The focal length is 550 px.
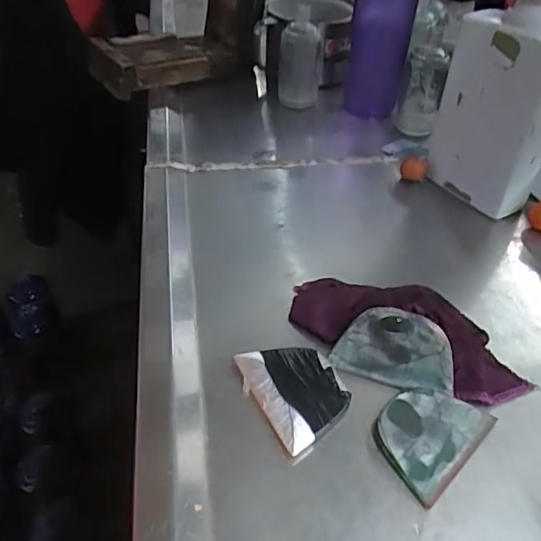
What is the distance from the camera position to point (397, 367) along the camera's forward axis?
39.2 cm

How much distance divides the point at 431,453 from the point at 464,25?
41.1 centimetres

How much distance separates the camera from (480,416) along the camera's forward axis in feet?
1.22

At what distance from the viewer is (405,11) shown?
662mm

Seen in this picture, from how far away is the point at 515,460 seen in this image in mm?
353

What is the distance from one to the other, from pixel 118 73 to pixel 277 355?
489 millimetres

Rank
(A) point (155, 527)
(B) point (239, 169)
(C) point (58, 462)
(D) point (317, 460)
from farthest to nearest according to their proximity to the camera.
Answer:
(C) point (58, 462) > (B) point (239, 169) > (D) point (317, 460) > (A) point (155, 527)

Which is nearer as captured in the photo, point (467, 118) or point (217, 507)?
point (217, 507)

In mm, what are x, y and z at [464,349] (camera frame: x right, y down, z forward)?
(141, 58, 397)

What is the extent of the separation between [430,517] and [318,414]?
0.09 metres

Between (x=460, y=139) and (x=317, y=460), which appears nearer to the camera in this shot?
(x=317, y=460)

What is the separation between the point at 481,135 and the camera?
0.54 metres

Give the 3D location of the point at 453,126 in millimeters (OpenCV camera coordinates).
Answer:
(191, -149, 568)

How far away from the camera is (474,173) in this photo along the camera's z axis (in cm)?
56.1

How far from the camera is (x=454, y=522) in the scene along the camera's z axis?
1.049 feet

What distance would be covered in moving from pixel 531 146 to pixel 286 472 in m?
0.38

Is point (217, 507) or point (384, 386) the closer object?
point (217, 507)

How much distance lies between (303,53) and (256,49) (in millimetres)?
153

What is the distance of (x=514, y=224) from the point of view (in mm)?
570

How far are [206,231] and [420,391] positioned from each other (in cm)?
34.7

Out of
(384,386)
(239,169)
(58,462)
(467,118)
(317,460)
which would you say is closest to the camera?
(317,460)

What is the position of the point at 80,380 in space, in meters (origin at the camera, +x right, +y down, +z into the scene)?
(-0.347, 0.202, 1.000)

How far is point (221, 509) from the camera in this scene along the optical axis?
1.040 feet
